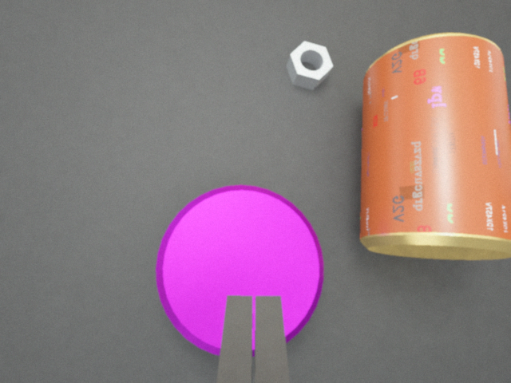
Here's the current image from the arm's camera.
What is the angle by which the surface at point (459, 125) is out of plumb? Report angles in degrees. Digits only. 77
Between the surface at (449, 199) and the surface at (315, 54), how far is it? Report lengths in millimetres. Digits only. 134
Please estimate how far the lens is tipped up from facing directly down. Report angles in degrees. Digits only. 15
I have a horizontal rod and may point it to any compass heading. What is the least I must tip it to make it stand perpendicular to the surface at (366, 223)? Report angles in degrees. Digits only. 2
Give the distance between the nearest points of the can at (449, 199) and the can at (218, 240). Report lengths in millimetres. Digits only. 24
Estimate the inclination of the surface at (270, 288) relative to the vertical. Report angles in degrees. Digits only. 90
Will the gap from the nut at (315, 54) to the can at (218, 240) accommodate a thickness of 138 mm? nope
